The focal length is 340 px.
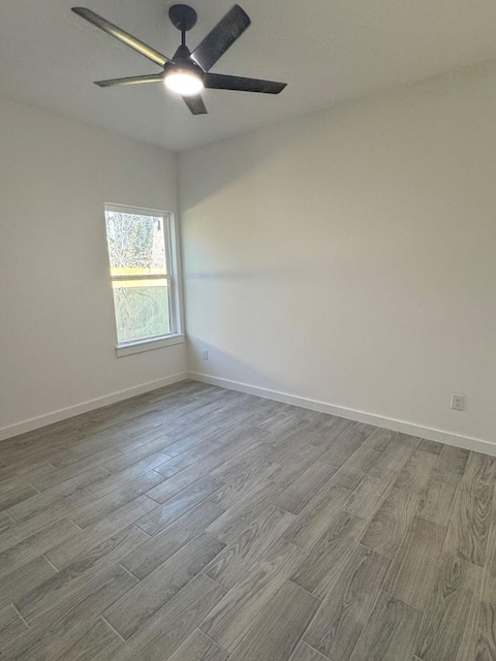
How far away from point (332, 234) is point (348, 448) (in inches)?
71.6

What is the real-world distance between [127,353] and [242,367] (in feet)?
4.20

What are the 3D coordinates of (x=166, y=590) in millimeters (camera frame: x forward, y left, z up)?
(1486, 358, -1152)

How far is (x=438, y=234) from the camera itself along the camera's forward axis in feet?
8.33

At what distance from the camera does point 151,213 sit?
13.0 ft

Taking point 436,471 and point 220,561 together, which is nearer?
point 220,561

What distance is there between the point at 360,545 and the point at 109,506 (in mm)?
1448

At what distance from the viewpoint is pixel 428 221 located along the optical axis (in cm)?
257

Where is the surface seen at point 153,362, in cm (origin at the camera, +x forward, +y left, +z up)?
(408, 112, -38)

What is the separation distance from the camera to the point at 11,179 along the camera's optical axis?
9.33 feet

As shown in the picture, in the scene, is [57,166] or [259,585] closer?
[259,585]

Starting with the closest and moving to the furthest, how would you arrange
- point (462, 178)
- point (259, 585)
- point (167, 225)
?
point (259, 585), point (462, 178), point (167, 225)

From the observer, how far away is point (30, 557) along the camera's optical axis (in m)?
1.68

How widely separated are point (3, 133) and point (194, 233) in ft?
6.15

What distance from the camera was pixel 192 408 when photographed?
3496 millimetres

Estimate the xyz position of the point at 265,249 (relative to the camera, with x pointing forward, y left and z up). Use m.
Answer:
(3.49, -0.17, 0.81)

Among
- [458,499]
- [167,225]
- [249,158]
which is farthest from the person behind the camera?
[167,225]

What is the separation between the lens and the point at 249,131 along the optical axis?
3416 millimetres

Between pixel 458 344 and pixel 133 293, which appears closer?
pixel 458 344

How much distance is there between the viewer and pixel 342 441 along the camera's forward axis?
2.75 m

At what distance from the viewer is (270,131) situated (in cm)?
328

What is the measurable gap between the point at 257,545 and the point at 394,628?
0.67m

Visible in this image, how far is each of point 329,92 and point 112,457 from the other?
128 inches
